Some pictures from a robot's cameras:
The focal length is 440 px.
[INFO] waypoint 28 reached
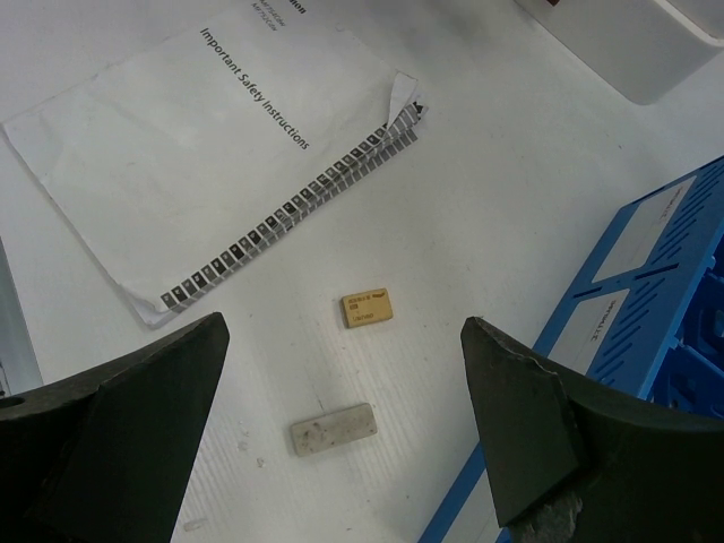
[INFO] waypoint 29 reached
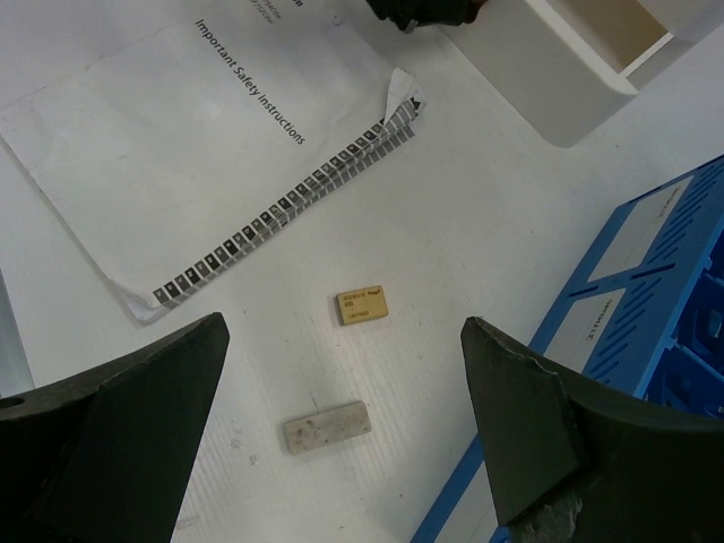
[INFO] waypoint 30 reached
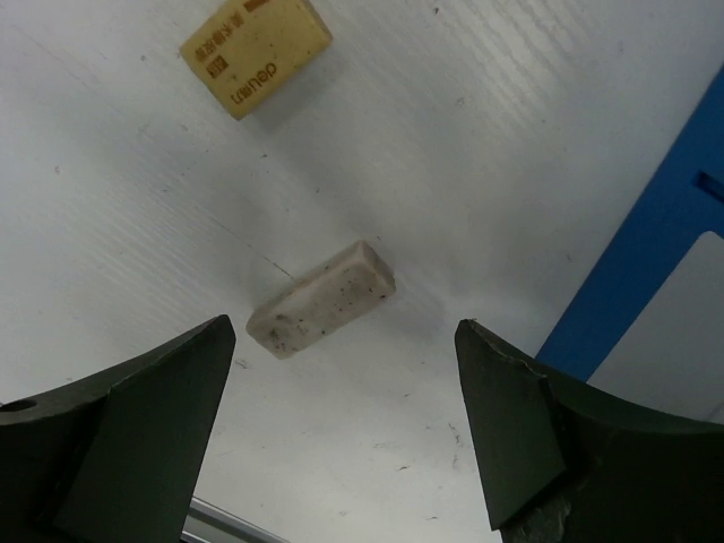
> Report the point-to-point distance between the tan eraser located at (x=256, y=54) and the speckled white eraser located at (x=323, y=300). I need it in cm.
7.9
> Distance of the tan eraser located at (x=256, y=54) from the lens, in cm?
10.8
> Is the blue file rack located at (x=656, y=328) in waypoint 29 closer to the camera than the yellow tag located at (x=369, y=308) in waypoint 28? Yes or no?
Yes
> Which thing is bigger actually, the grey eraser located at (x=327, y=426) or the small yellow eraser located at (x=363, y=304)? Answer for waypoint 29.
grey eraser
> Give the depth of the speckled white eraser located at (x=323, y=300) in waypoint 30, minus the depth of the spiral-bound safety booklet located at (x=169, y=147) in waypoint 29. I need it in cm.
-16.0
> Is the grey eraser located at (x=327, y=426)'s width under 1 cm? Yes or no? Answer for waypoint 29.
No
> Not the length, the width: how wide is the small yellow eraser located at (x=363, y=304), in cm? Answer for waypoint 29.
2.3
